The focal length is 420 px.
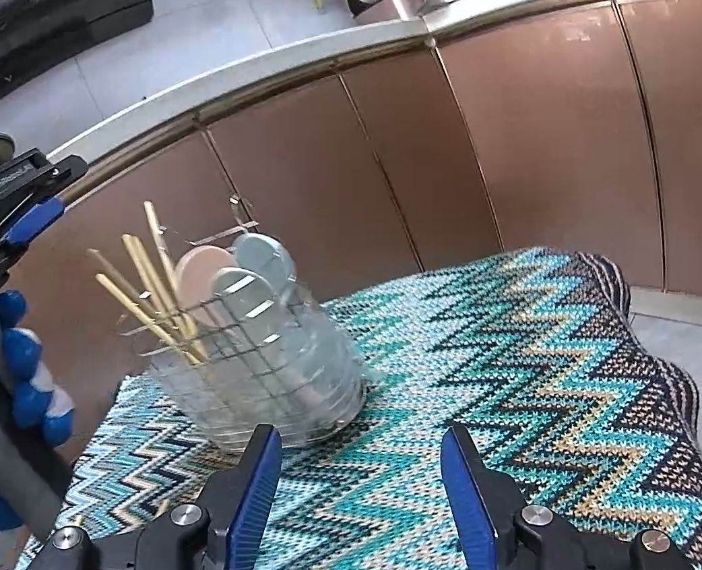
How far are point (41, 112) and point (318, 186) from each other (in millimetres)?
849

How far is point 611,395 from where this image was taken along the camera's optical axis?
20.3cm

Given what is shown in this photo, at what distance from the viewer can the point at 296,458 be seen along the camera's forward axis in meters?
0.275

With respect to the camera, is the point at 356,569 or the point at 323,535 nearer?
the point at 356,569

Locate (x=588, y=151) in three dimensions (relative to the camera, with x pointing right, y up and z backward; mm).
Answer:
(496, 295, -747)

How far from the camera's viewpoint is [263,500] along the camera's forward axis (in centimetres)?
8.9

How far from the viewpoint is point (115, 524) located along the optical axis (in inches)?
11.00

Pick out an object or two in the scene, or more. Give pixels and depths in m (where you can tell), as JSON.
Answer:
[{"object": "brown cabinet doors", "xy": [553, 139], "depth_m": 0.794}, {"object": "spoons", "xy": [243, 273], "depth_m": 0.227}, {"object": "wire holder", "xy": [256, 368]}, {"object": "zigzag knitted cloth", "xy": [486, 409], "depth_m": 0.243}, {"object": "chopsticks", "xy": [148, 288]}]

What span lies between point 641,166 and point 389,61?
56.2 centimetres

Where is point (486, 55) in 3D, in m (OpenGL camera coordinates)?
(0.294, 0.518, -0.790)

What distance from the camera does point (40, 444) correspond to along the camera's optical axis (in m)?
0.142

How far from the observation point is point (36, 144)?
2.736 feet

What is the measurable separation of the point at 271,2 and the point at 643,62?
3.865ft

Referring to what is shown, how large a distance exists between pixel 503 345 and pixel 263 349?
0.557 feet

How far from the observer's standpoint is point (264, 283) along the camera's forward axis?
23.4 centimetres

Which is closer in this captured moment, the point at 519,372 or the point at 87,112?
the point at 519,372

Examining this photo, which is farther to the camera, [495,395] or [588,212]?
[588,212]

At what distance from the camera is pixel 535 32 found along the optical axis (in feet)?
2.207
